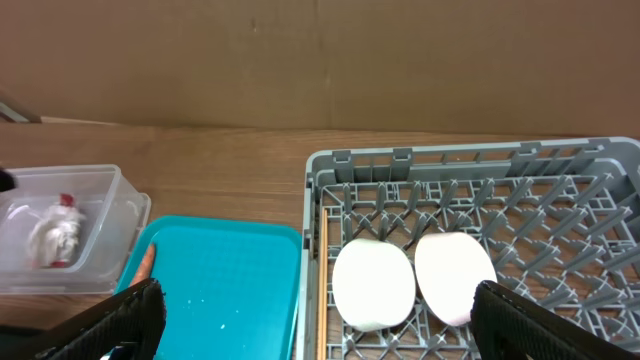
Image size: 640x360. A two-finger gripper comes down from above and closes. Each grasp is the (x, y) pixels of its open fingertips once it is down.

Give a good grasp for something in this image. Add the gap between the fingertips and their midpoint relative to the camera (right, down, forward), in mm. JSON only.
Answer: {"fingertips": [[570, 247], [597, 269]], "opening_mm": 38, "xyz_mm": [379, 114, 456]}

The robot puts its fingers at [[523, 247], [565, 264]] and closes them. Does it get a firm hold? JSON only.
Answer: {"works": true}

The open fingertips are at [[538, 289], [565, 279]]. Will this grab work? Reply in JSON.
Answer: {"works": false, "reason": "misses"}

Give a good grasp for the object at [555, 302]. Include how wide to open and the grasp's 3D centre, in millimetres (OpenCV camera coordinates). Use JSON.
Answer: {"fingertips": [[537, 242], [579, 303]], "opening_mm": 90, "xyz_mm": [336, 130, 449]}

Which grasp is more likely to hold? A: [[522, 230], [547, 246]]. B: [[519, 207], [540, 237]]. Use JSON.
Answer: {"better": "B", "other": "misses"}

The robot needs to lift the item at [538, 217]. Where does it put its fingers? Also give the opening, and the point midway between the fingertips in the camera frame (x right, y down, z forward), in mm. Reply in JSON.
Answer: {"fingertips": [[523, 215], [542, 229]], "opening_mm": 31, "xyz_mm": [329, 67, 491]}

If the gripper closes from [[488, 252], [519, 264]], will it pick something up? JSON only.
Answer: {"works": true}

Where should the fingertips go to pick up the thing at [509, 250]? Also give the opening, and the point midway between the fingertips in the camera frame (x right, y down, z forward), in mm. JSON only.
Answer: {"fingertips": [[492, 249], [513, 268]], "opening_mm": 37, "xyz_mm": [279, 122, 484]}

